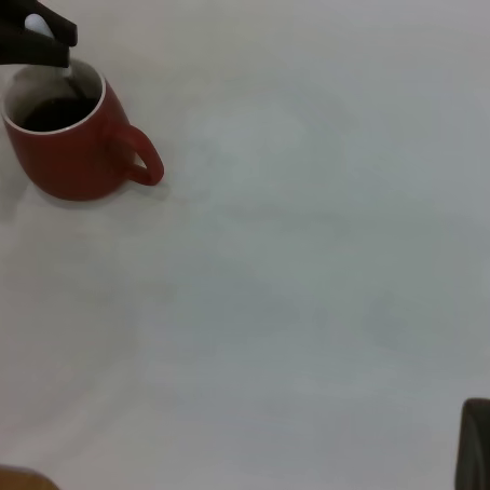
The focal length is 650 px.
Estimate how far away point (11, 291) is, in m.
0.529
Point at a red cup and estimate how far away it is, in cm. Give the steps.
Position in the image: (79, 162)
Opposite edges: (25, 172), (120, 104)
Span in pixels = sqrt((120 - 25)**2 + (172 - 104)**2) = 117 px
Actual span ~ 9.7 cm
Depth = focal length * actual span / span in pixels = 650 * 9.7 / 117 = 53.9 cm
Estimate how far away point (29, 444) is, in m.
0.471
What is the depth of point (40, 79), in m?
0.529
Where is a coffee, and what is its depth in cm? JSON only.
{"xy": [57, 113], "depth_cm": 54.5}
